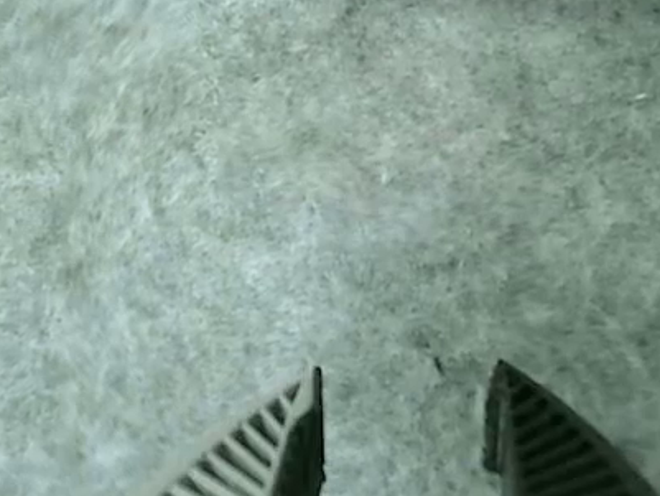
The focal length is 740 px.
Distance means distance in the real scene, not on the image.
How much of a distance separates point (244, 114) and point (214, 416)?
6.7 centimetres

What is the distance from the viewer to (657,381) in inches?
5.55

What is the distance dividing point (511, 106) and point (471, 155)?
1.4 cm

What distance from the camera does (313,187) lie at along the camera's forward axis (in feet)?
0.54

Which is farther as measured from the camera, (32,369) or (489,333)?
(32,369)

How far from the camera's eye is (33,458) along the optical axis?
0.17 meters

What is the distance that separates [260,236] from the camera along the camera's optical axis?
16.6 centimetres

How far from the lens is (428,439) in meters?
0.15

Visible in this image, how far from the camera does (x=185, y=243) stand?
0.556 feet

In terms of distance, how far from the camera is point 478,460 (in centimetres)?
14.6

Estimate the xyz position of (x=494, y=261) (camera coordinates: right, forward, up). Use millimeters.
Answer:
(34, 153, -3)

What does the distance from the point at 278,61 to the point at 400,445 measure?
8.9 centimetres

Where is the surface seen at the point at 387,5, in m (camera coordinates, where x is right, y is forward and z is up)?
(0.013, 0.169, 0.054)

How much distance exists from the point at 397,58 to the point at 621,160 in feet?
0.18

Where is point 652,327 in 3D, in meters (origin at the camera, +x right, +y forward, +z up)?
(0.064, 0.143, -0.016)

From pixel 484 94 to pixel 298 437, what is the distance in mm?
89

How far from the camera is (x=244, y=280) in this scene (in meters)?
0.17

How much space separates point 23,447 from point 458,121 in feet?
0.39

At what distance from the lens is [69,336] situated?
0.17 meters

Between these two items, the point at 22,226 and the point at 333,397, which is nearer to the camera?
the point at 333,397
